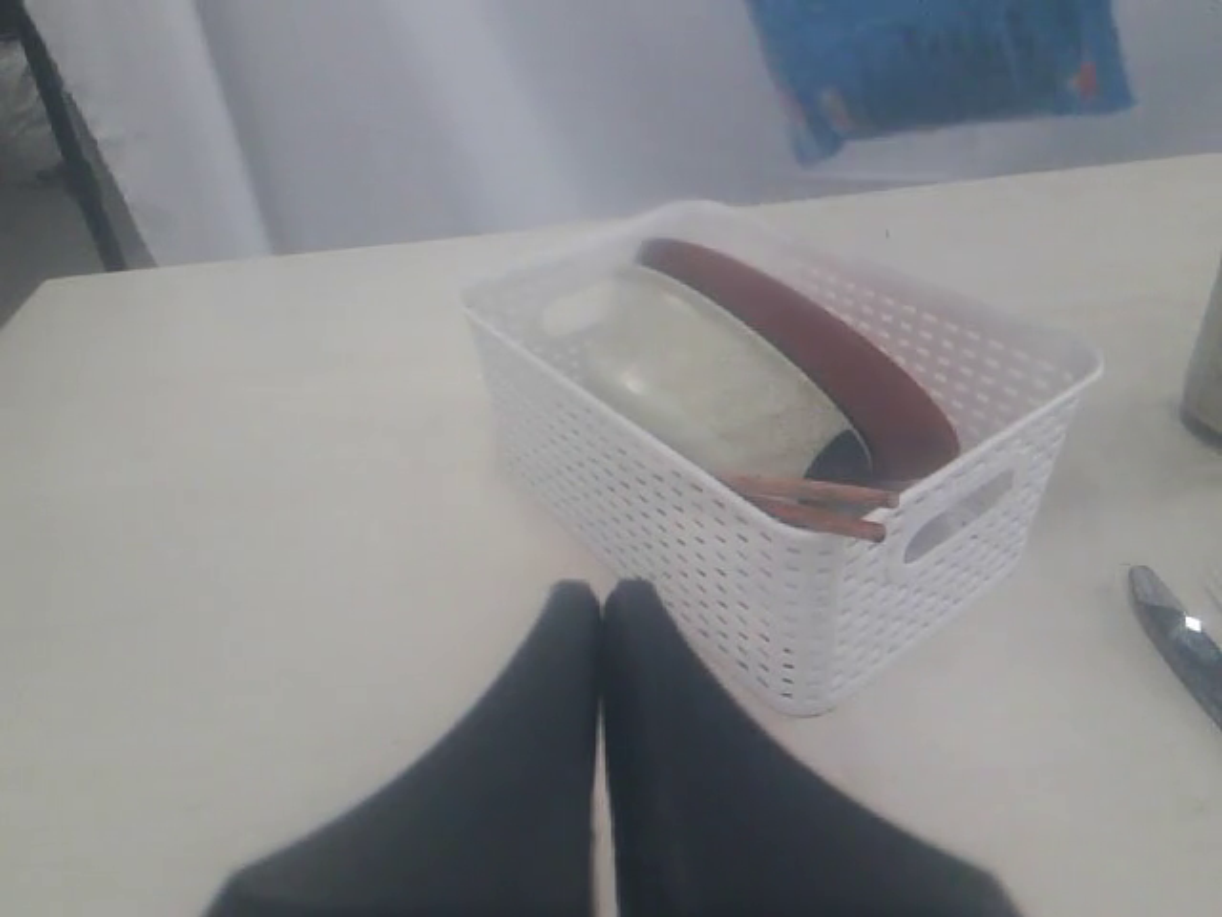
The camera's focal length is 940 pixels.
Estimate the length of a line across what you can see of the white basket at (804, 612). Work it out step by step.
Real size ≈ 23.9 cm
Edges: (471, 323), (1014, 563)
Apparent size = sqrt((1014 - 471)^2 + (563 - 323)^2) = 594 px
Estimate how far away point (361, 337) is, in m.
0.57
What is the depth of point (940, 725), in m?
0.31
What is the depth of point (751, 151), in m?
0.95
